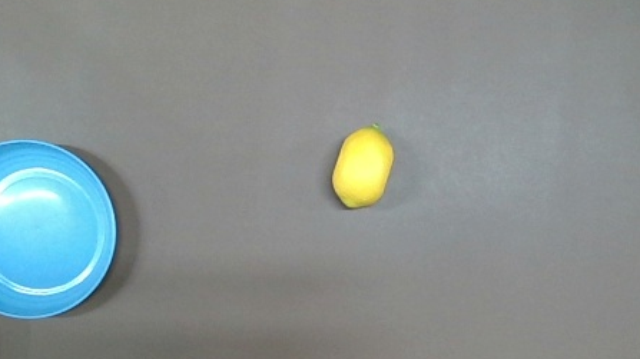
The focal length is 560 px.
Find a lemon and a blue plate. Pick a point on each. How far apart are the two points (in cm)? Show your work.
Lemon: at (365, 155), depth ≈ 56.0 cm
Blue plate: at (25, 209), depth ≈ 61.5 cm
Difference in the image plane ≈ 38.5 cm
Depth difference = 61.5 - 56.0 = 5.5 cm
Distance = √(difference in the image plane² + depth difference²) = √(38.5² + 5.5²) = 38.9 cm
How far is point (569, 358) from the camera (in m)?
0.63
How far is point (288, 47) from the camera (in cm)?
61.3
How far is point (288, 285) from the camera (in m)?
0.63
